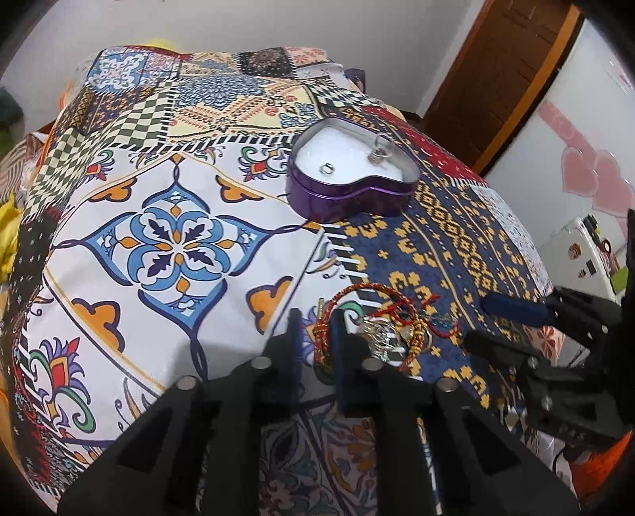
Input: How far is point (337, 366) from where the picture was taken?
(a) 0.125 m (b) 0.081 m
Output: b
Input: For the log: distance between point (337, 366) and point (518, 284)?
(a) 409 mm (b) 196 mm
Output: b
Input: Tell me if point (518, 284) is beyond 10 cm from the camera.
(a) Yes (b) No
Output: a
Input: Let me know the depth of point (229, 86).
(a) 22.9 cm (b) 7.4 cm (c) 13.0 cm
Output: a
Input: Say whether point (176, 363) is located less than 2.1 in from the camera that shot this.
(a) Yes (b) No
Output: b
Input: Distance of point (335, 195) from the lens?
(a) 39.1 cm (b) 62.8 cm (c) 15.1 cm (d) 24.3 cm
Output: c
